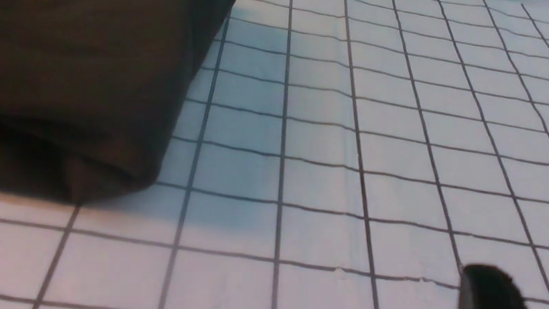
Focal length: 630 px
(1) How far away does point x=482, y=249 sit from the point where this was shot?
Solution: Estimated at 33.0 centimeters.
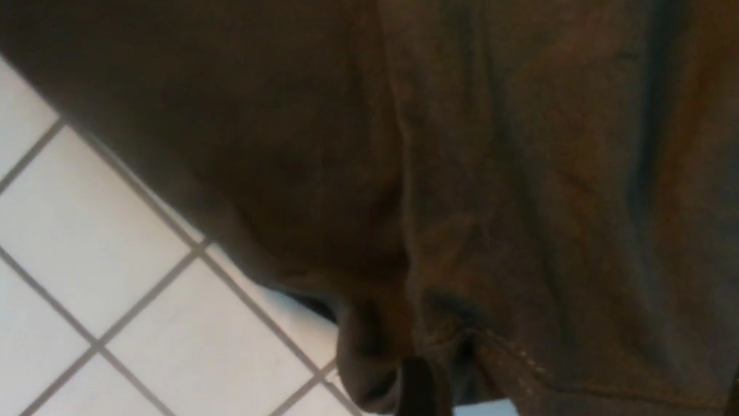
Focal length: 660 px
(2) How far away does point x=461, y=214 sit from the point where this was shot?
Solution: Estimated at 16.5 centimeters.
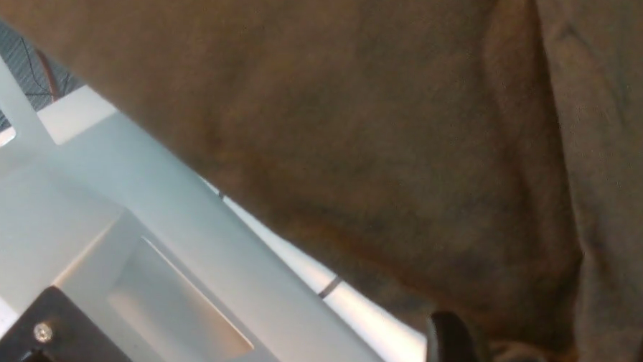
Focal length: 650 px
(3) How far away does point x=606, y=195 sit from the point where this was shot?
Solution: Estimated at 19.3 centimeters.
